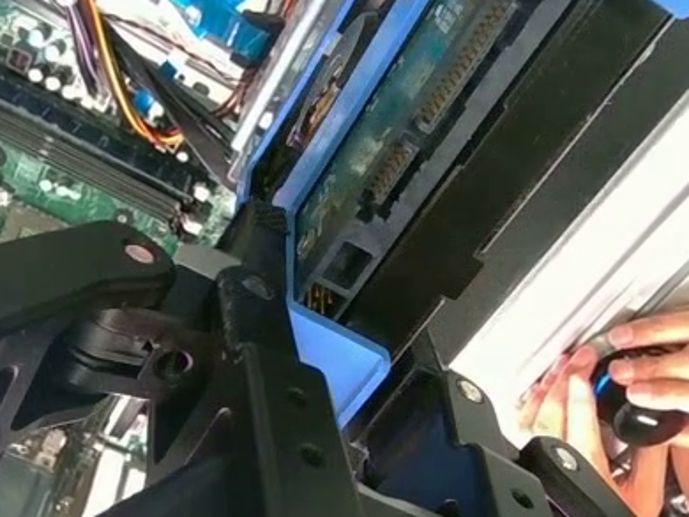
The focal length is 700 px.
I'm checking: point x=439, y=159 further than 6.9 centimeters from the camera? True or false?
True

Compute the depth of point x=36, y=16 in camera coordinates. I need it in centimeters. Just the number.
34.2

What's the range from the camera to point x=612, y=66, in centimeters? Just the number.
11.9

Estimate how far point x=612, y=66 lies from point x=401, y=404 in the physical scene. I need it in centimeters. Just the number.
6.7

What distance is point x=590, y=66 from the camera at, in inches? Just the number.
4.7

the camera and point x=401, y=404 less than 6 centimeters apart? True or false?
False

